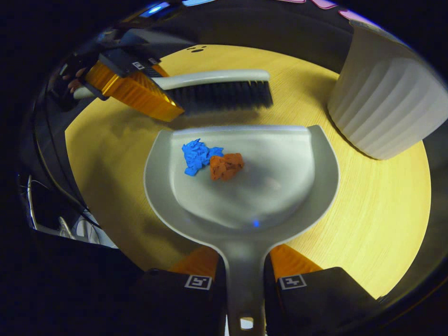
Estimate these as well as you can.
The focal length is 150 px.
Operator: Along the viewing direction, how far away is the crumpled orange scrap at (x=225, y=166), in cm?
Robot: That's 17.0 cm.
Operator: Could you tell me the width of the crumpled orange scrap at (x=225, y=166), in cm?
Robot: Maybe 3.8 cm.
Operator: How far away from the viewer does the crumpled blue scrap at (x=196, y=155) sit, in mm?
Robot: I'd say 175 mm.
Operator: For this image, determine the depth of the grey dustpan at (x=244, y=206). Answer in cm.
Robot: Roughly 15.7 cm from the viewpoint.
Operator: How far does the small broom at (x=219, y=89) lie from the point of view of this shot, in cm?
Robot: It's 14.0 cm away.
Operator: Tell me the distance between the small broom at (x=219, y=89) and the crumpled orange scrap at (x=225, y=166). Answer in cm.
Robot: My estimate is 9.7 cm.
